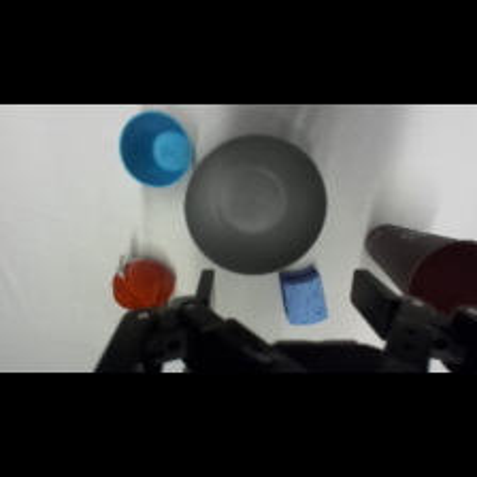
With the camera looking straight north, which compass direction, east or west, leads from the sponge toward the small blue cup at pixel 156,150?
west
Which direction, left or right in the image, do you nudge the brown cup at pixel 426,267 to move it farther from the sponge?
right
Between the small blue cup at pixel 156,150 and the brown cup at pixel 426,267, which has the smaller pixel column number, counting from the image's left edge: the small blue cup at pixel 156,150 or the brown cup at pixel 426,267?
the small blue cup
